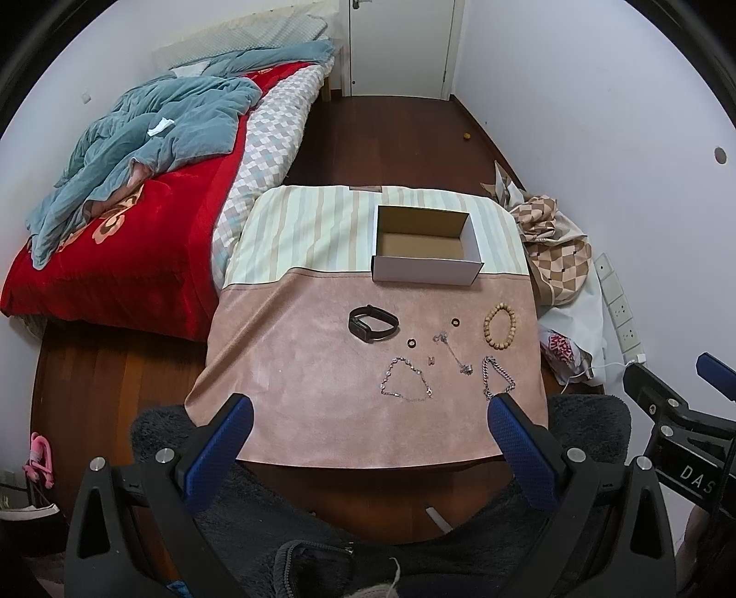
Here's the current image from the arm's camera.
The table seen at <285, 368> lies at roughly 16.3 inches from the camera.
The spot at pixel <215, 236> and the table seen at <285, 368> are 12.3 inches apart.
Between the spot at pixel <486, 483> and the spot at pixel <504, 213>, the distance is 31.4 inches.
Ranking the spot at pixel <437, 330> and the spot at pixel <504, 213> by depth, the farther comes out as the spot at pixel <504, 213>.
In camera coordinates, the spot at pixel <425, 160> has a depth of 56.0 inches.
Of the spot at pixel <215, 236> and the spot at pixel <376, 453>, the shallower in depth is the spot at pixel <376, 453>.
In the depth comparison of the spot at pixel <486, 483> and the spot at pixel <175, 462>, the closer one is the spot at pixel <175, 462>.
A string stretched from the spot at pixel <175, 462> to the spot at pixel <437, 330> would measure 16.8 inches.
